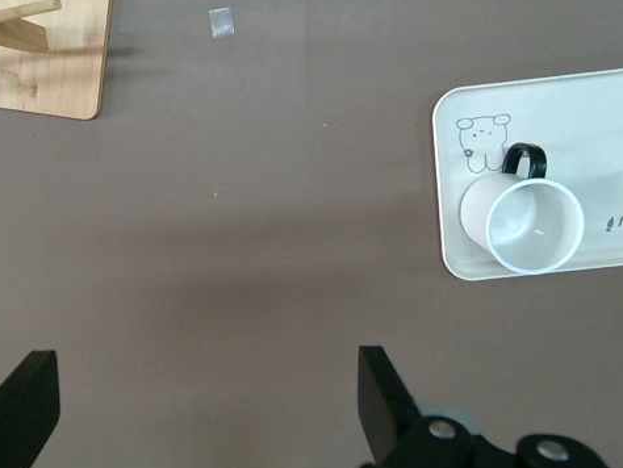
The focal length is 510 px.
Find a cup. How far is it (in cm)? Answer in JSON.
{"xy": [526, 220], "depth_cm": 57.3}
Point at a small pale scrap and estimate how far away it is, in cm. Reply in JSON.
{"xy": [220, 16], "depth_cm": 56.1}
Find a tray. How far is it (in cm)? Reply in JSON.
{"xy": [590, 121], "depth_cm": 55.7}
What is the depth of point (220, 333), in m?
0.60
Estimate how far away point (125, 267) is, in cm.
59.8
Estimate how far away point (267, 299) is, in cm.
59.5
